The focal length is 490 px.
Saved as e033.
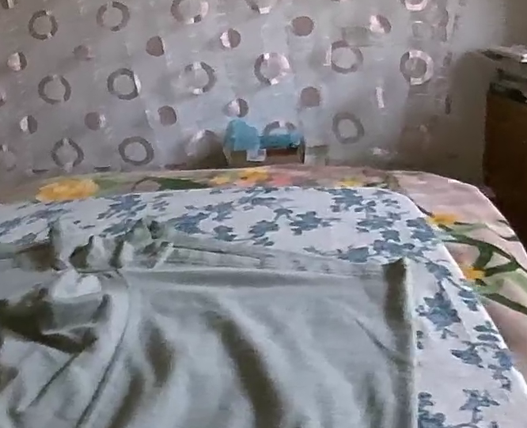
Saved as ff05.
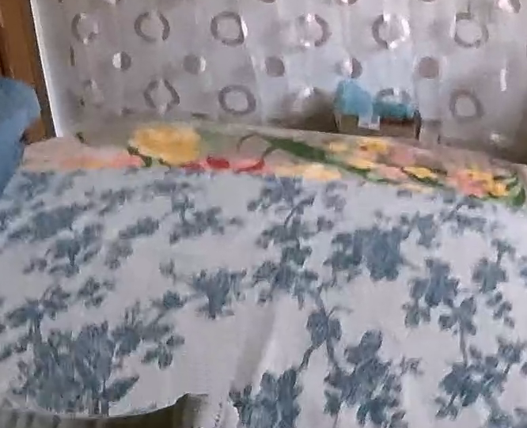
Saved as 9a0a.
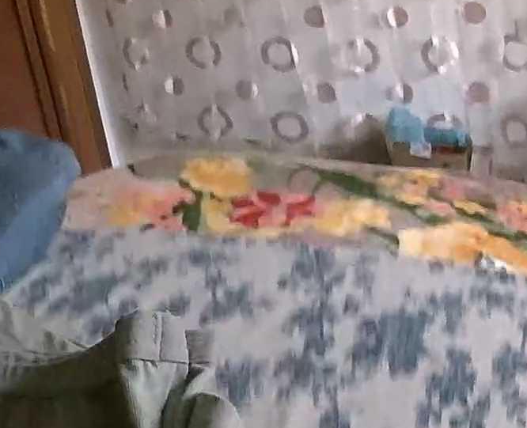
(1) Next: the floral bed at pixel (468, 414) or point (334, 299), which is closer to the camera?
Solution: The floral bed at pixel (468, 414).
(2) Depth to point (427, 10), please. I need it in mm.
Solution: 1674 mm.
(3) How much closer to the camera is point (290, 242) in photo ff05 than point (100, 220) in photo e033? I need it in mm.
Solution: 118 mm.
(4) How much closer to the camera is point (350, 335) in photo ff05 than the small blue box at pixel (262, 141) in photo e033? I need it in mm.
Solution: 1725 mm.
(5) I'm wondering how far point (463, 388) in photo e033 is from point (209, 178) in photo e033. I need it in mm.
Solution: 1198 mm.
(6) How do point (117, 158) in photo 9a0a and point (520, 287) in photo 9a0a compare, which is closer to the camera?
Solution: Point (520, 287) in photo 9a0a.
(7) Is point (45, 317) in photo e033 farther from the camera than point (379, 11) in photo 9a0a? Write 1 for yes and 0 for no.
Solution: 0
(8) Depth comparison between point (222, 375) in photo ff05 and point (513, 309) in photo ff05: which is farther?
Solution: Point (513, 309) in photo ff05.
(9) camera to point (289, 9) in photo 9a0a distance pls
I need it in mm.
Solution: 1800 mm.
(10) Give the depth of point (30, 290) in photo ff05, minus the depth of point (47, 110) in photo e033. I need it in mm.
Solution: -1742 mm.
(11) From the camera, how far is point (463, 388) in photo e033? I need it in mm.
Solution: 230 mm.
